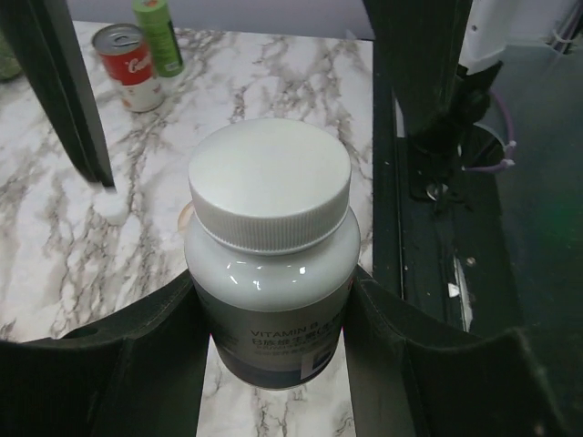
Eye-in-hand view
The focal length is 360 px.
Operator: What's the straight distance from the green bottle near column 157, row 36 over to point column 243, row 376?
(1) 55.3 cm
(2) 87.2 cm
Robot: 1
Operator: How far is the green bottle near column 157, row 36 from me, looking through this camera?
(1) 387.8 cm
(2) 102.1 cm
(3) 52.4 cm
(4) 199.0 cm
Robot: 3
Operator: For this image, determine the depth of point column 364, row 176.
(1) 47.7 cm
(2) 31.5 cm
(3) 72.4 cm
Robot: 1
Operator: Find the distance between point column 139, row 63 and the camera.
(1) 48.3 cm
(2) 23.2 cm
Robot: 1
Operator: How far into the scene is the red-labelled can near column 127, row 66, counting from the camera?
(1) 23.2 cm
(2) 97.1 cm
(3) 47.5 cm
Robot: 3
Operator: Would point column 194, row 127 be more than 100 cm from the camera in this shot?
(1) Yes
(2) No
Robot: 2
